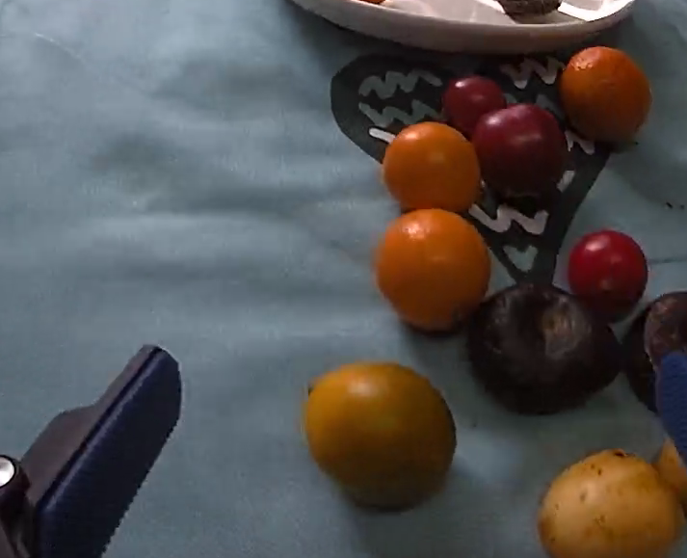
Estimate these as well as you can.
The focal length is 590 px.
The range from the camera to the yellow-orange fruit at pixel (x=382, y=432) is 143mm.
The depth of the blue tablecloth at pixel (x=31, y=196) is 227mm.
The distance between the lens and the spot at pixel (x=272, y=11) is 319mm.
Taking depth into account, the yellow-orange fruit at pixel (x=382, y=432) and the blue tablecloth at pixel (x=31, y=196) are 179mm apart.
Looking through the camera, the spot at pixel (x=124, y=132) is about 250mm away.
